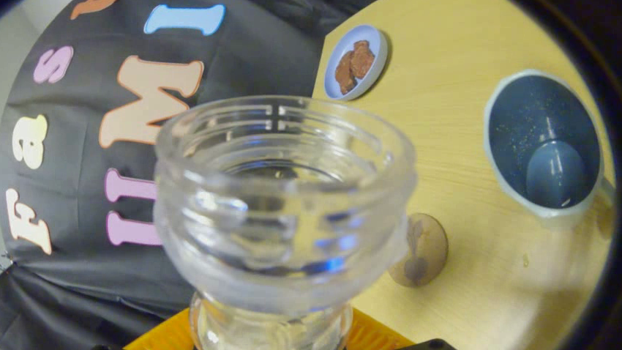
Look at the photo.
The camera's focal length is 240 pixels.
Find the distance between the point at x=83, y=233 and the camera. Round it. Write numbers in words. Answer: fifty-four centimetres
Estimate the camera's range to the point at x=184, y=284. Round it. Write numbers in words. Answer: sixty-seven centimetres
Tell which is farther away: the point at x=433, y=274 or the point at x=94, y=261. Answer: the point at x=94, y=261
